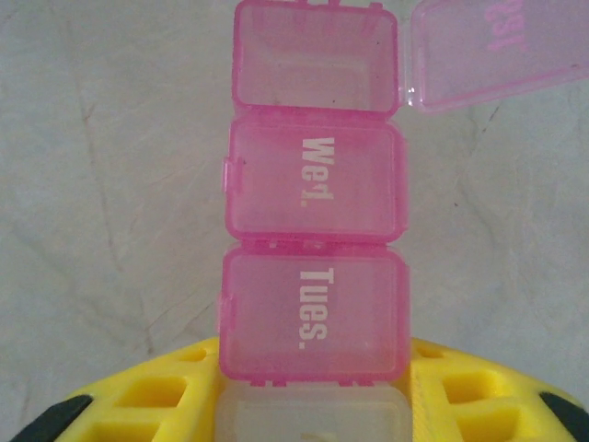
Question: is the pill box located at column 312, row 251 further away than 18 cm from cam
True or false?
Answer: false

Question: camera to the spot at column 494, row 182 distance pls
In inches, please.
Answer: approx. 7.4 in

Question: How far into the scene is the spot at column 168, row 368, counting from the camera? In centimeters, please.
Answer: approx. 7.2 cm

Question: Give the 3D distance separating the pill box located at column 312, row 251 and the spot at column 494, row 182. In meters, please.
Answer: approx. 0.155 m

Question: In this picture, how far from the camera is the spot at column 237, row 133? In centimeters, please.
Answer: approx. 7.5 cm

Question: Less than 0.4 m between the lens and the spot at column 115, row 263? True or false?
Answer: true

